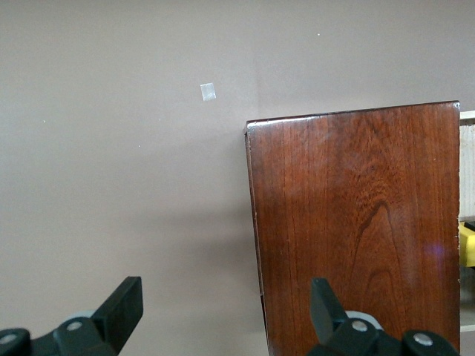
> How far ahead, along the approach direction, is the box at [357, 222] from the gripper fingers? Tell me briefly.
19 cm in the pointing direction.
> How far does the box sit to either side of the jaws? Tell me briefly.
Just about 16 cm to the right.
